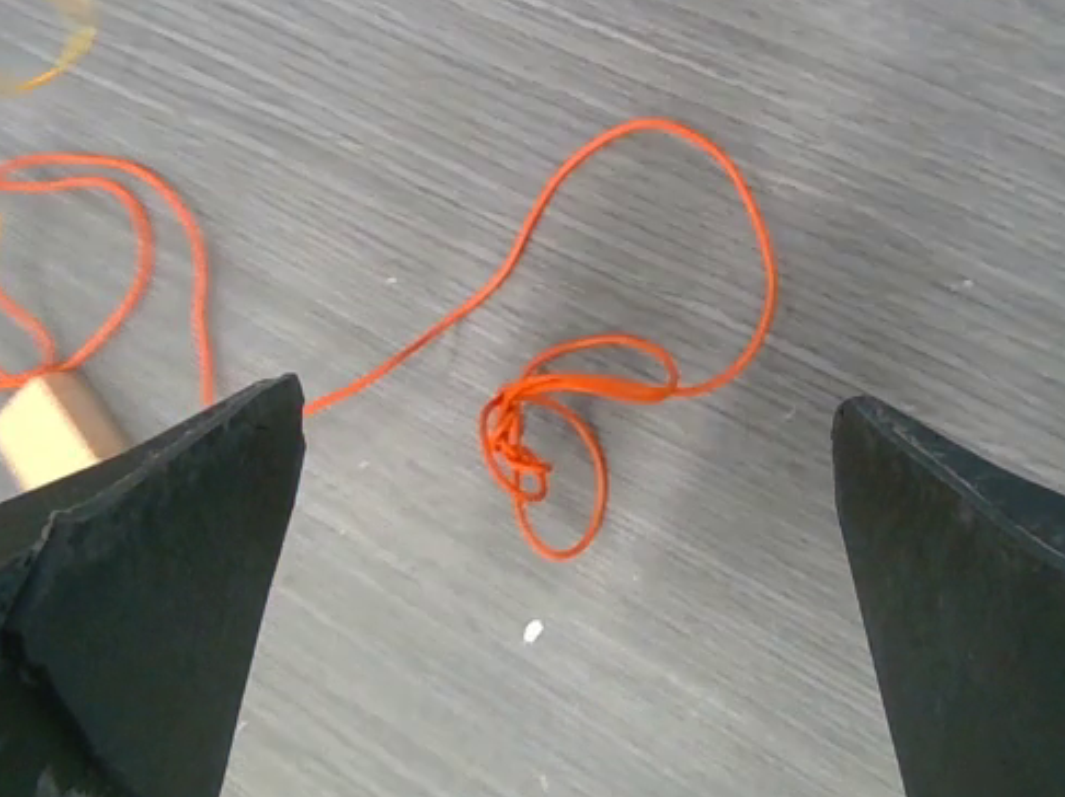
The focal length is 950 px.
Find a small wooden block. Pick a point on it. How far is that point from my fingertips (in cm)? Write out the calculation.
Where the fingertips would meet: pixel (562, 410), depth: about 14.9 cm
Small wooden block: pixel (55, 432), depth: about 26.1 cm
Forward = object depth - fingertip depth = 26.1 - 14.9 = 11.2 cm
Right of the fingertips: about -14.3 cm
Down from the fingertips: about 1.9 cm
Total distance = sqrt(forward^2 + right^2 + down^2) = sqrt(11.2^2 + (-14.3)^2 + 1.9^2) = 18.3 cm
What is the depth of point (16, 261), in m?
0.284
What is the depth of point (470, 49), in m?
0.245
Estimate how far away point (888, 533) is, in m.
0.123
